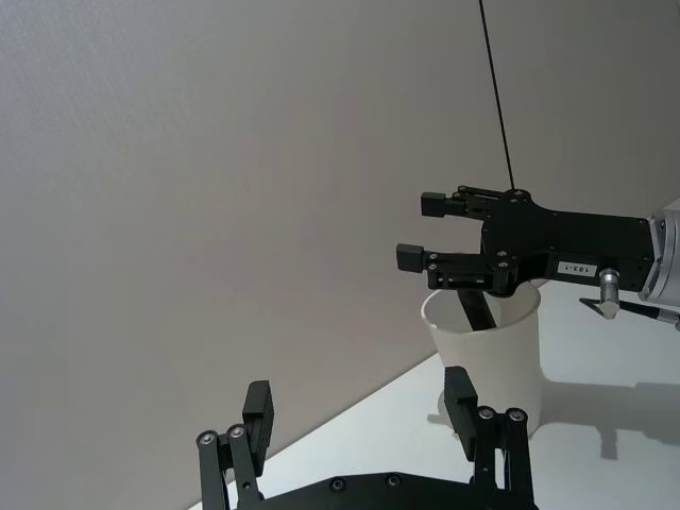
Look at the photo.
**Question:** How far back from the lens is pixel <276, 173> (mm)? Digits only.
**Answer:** 358

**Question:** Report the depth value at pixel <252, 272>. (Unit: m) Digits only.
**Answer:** 0.359

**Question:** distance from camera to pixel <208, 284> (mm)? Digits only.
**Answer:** 343

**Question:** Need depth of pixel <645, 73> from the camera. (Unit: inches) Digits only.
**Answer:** 22.4

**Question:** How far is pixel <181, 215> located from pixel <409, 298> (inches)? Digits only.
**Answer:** 9.5

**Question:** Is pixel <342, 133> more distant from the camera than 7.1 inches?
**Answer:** yes

